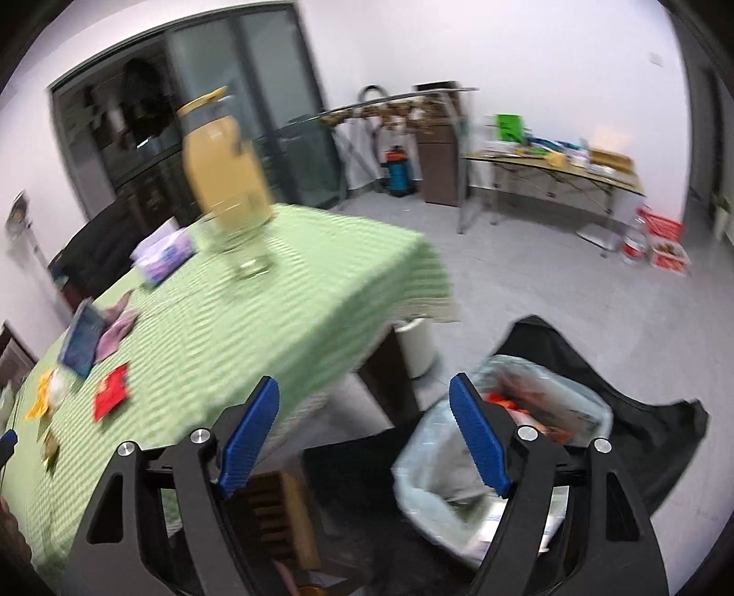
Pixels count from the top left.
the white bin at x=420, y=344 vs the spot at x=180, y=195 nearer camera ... The white bin at x=420, y=344
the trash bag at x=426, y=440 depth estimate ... 329 mm
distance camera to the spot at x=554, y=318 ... 1054 mm
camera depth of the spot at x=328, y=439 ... 927 mm
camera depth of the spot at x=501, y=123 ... 1544 mm
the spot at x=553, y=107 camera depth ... 1232 mm
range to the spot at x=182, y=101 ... 1366 mm
